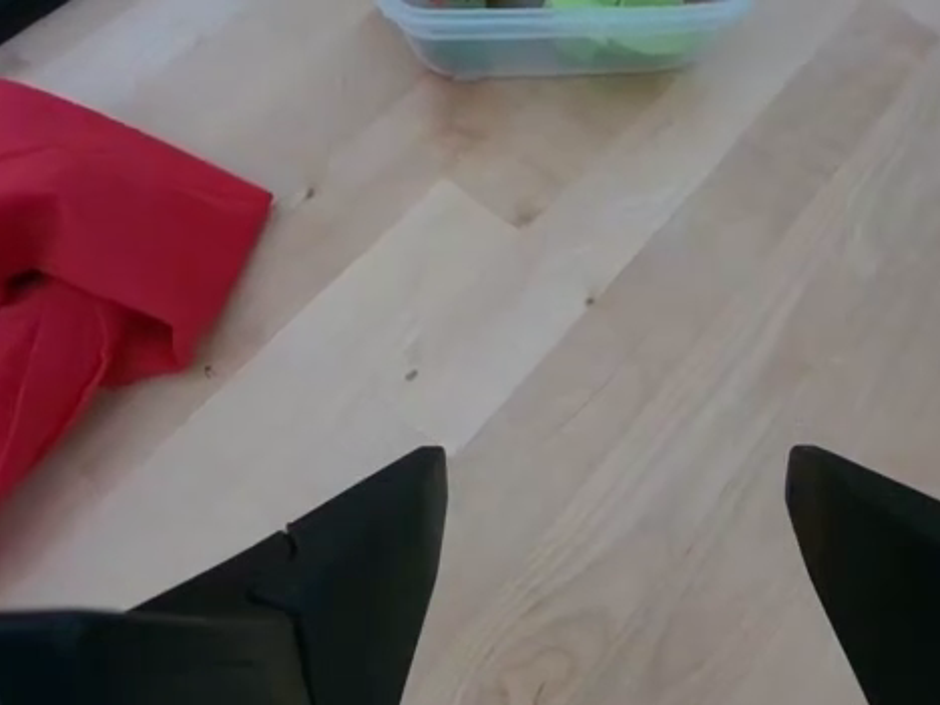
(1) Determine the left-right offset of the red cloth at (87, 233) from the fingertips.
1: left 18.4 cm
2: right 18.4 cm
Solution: 1
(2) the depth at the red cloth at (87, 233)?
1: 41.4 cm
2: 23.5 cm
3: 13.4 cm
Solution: 2
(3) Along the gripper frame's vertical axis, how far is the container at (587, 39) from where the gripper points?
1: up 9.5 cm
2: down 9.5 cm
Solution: 1
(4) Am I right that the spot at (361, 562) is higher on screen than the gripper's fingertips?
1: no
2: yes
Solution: 1
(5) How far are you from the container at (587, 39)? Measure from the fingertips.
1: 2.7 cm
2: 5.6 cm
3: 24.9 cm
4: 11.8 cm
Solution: 3
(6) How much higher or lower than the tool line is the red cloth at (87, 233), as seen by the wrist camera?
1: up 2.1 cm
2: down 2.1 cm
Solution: 1
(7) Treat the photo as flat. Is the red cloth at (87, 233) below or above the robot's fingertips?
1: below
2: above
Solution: 2
